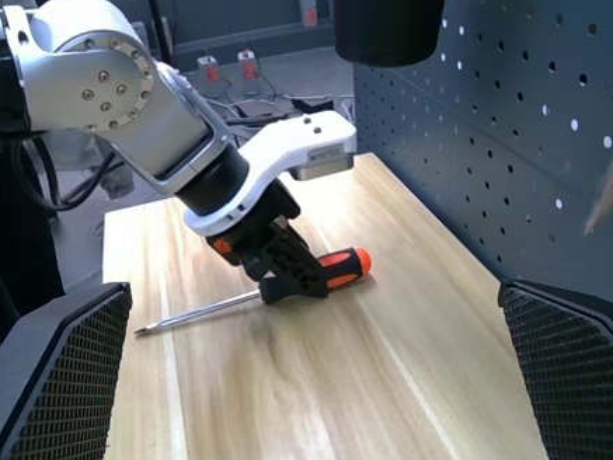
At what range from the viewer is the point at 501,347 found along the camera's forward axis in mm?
377

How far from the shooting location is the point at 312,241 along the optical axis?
0.505 metres

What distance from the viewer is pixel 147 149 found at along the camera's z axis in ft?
1.075

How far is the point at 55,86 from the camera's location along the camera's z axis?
0.882 feet

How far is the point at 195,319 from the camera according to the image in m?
0.431

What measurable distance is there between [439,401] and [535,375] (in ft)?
0.868

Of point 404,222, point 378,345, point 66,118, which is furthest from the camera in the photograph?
point 404,222

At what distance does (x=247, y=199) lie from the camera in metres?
0.366

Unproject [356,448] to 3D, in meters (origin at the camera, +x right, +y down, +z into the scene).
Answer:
(0.029, 0.128, 0.323)

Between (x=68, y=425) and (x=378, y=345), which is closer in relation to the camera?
(x=68, y=425)

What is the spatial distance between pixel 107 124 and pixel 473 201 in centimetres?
29.7

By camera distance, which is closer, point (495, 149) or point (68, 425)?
point (68, 425)

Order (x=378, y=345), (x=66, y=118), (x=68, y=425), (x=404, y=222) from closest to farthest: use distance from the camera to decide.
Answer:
(x=68, y=425) → (x=66, y=118) → (x=378, y=345) → (x=404, y=222)

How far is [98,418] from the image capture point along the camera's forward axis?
8.1cm

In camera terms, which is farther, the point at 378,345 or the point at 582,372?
the point at 378,345

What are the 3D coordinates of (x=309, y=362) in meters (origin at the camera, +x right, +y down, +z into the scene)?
(0.001, 0.092, 0.382)

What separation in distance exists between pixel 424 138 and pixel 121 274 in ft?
1.005

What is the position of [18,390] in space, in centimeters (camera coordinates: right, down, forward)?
(-3.4, 1.9, 6.2)

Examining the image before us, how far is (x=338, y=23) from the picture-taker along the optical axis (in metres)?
0.355

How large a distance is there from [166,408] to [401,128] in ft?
1.189

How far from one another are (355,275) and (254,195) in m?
0.119

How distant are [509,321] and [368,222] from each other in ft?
1.349

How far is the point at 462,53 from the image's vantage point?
16.21 inches
